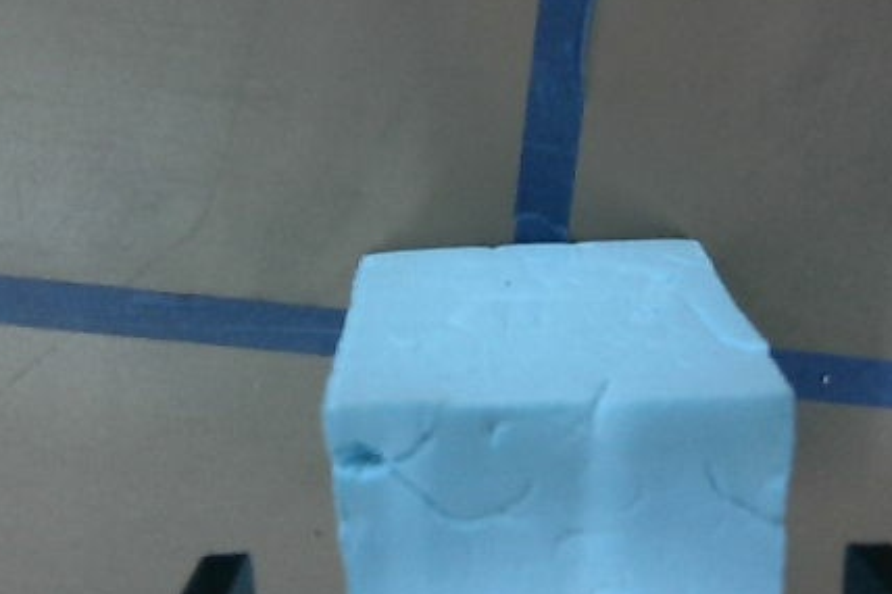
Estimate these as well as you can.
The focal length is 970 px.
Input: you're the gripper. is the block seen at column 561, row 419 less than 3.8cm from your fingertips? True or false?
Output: false
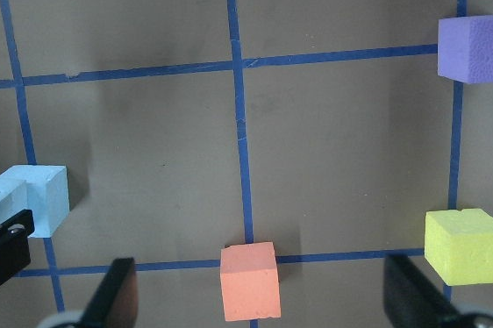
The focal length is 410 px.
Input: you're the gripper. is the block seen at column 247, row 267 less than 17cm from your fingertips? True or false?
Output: false
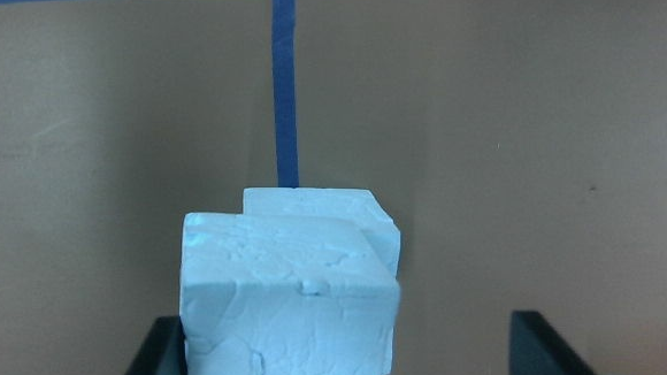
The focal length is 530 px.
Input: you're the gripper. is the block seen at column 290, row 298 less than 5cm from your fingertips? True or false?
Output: true
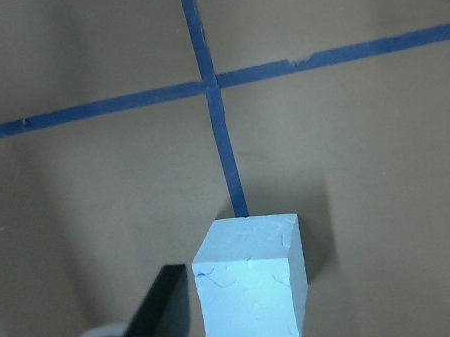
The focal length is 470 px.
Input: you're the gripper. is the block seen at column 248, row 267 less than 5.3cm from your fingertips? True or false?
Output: false
